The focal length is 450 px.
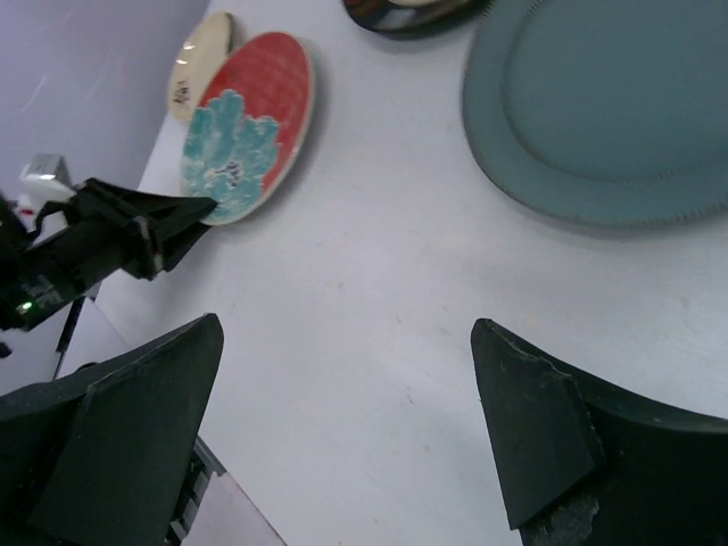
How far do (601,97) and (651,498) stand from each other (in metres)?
0.261

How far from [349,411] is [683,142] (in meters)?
0.267

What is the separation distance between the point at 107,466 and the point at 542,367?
0.304 ft

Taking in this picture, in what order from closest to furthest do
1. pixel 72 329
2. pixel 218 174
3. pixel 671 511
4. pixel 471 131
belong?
pixel 671 511 < pixel 471 131 < pixel 218 174 < pixel 72 329

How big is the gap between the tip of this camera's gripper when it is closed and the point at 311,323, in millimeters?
234

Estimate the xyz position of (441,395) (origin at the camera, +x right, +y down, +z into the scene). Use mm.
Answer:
(51, 76, 292)

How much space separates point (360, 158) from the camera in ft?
1.258

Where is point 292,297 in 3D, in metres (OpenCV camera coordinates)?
(-0.064, 0.016, 0.400)

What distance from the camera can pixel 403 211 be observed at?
1.124 ft

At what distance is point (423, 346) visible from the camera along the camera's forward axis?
30.7 centimetres

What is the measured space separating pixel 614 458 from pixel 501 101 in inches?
10.78

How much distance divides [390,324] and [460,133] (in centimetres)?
14.9

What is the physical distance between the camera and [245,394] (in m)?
0.412

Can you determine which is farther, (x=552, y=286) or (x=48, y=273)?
(x=48, y=273)

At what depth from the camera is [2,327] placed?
14.40 inches

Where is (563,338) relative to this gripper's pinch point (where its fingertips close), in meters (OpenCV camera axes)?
(0.120, 0.017, 0.103)

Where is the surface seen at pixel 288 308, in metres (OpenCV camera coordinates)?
(-0.068, 0.026, 0.400)

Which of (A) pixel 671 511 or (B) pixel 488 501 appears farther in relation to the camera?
(B) pixel 488 501

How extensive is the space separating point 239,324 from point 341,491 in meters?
0.192

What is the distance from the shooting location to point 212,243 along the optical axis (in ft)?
1.641

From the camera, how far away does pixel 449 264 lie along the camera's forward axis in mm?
308

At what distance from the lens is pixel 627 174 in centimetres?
23.9

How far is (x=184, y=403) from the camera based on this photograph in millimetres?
122

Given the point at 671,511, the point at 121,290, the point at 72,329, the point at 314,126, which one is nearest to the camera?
the point at 671,511

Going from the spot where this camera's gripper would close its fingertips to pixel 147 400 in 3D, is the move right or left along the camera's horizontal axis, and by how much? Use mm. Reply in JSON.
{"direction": "left", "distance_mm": 43}

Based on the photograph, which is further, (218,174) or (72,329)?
(72,329)

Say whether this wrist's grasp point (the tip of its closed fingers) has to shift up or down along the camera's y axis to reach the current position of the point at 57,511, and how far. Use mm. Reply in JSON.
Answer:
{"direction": "down", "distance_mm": 21}
